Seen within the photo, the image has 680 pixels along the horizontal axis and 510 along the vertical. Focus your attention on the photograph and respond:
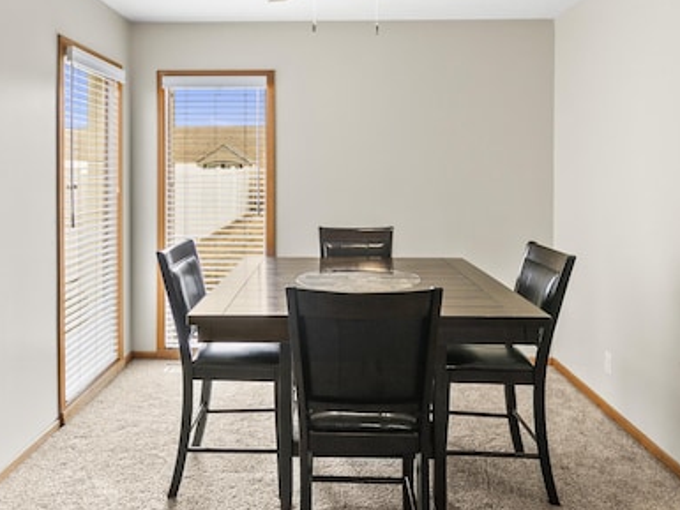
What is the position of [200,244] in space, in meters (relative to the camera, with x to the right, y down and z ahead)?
(-1.02, -0.08, 4.97)

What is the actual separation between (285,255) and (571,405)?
2123mm

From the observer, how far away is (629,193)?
369cm

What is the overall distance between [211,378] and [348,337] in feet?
3.22

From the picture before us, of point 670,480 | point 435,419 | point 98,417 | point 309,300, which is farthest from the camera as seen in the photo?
point 98,417

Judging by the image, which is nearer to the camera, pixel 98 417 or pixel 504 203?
pixel 98 417

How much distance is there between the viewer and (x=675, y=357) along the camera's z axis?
3188 mm

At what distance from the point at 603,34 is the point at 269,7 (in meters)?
2.03

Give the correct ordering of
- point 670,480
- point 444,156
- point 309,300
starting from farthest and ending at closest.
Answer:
1. point 444,156
2. point 670,480
3. point 309,300

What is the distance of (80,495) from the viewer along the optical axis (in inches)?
111

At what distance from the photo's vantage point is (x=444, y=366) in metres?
2.51

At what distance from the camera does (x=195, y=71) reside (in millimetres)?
4809

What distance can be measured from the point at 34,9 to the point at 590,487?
332cm

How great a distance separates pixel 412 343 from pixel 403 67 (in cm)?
322

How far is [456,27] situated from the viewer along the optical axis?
4824 mm

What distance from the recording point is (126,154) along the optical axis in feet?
15.6

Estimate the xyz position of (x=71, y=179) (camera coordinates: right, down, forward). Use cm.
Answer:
(-148, -42, 371)

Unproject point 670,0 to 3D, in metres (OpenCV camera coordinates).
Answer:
(1.52, -1.17, 3.23)

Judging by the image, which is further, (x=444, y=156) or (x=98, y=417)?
(x=444, y=156)

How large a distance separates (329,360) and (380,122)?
3.10 meters

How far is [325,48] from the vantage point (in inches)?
190

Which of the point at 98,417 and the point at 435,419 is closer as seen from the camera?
the point at 435,419

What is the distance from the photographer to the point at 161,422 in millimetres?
3683
